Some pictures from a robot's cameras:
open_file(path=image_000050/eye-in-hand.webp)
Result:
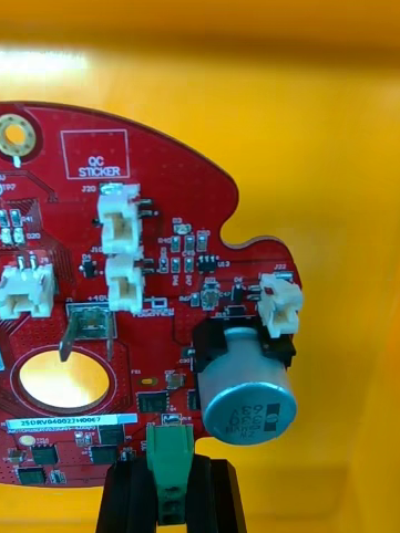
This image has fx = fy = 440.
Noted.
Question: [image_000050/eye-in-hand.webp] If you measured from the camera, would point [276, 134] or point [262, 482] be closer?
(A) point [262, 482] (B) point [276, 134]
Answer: B

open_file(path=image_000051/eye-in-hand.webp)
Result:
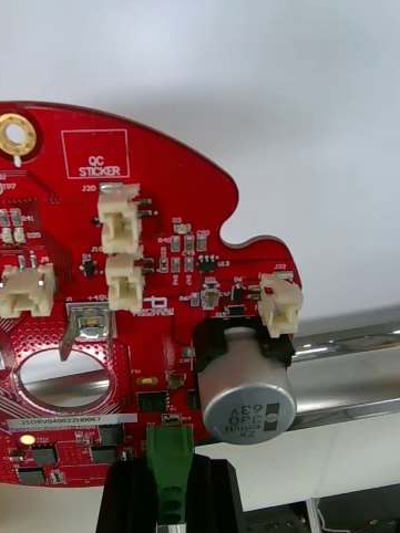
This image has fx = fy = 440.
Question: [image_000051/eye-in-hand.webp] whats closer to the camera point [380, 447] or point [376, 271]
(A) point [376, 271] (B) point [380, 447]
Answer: A

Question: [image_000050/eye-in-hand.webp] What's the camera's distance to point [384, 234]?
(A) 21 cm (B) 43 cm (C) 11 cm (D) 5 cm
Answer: A

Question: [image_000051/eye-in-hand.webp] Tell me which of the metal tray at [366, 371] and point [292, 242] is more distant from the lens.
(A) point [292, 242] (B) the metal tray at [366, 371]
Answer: B

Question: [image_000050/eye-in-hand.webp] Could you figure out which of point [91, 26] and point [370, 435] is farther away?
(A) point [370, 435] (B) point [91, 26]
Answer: A

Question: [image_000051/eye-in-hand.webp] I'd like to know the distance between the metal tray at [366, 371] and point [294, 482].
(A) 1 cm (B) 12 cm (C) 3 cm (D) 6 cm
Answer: B

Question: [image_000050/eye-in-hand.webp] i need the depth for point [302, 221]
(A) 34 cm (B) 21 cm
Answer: B

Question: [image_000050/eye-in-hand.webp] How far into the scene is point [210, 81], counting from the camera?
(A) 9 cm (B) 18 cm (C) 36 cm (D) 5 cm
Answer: B

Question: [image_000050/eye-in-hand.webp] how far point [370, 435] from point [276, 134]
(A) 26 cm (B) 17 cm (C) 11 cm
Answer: B

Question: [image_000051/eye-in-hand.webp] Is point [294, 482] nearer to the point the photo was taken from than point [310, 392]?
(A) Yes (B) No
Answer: B

